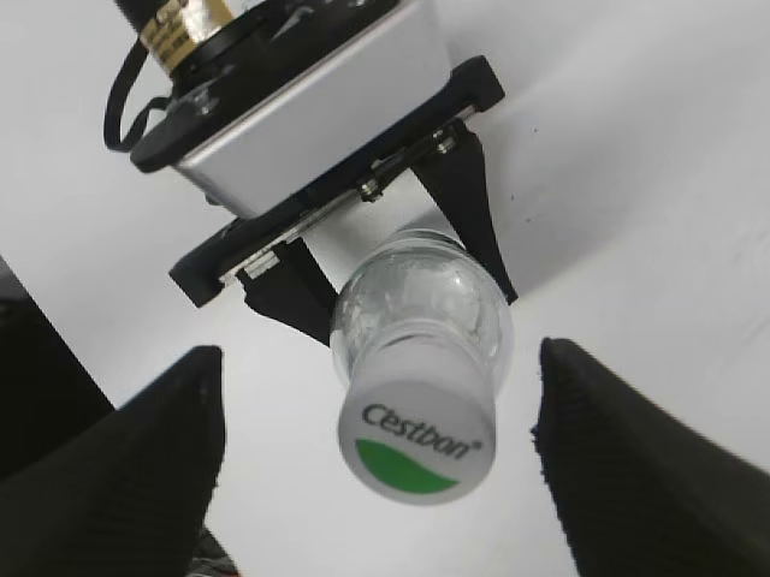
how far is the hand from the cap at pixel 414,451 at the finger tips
14 mm
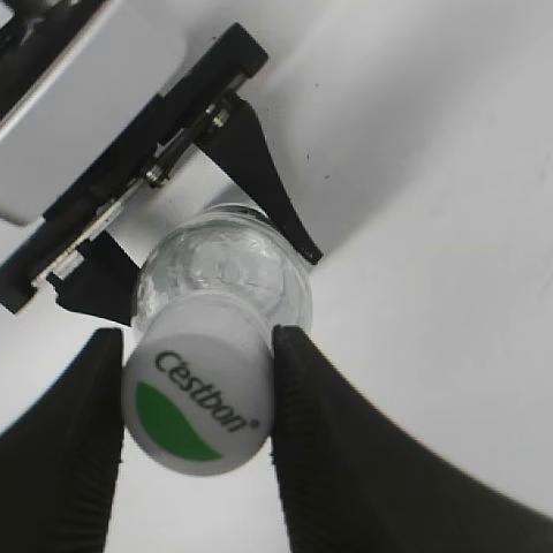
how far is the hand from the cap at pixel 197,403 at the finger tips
15 mm
